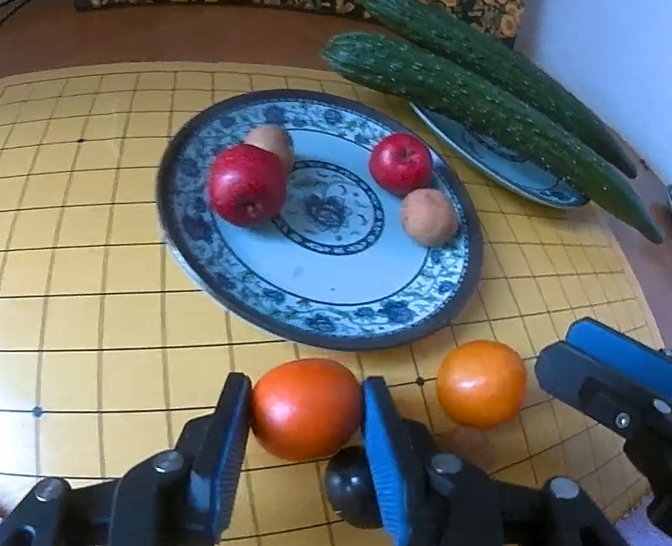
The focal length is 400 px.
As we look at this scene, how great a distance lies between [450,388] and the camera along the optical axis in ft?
0.435

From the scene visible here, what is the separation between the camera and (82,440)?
0.337 feet

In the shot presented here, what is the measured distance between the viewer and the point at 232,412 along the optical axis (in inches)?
3.74

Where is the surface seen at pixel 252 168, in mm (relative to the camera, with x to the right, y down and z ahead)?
(-30, -38, 140)

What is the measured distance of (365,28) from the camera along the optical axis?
338 mm

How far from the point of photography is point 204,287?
12.8 cm

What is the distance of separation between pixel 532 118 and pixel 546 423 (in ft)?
0.555

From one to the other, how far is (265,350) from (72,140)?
14.6 centimetres

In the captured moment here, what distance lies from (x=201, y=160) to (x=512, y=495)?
0.561ft

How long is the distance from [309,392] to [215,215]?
89 millimetres

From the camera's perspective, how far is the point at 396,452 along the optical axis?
83mm

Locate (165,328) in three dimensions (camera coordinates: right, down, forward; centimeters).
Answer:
(-6.0, 2.0, 13.3)

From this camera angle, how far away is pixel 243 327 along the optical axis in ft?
0.468

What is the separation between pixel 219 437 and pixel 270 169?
0.097 metres

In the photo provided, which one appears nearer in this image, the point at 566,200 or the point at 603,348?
the point at 603,348

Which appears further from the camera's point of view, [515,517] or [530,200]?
[530,200]

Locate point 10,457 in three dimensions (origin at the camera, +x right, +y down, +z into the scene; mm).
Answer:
(-106, 61, 89)

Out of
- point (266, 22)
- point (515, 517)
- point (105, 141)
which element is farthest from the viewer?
point (266, 22)

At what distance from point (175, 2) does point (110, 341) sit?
12.46 inches

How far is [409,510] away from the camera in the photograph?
6.8 centimetres

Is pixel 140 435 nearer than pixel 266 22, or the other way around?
pixel 140 435

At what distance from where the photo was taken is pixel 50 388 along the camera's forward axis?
0.107 metres

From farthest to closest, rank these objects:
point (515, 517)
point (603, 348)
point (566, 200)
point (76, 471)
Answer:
1. point (566, 200)
2. point (603, 348)
3. point (76, 471)
4. point (515, 517)
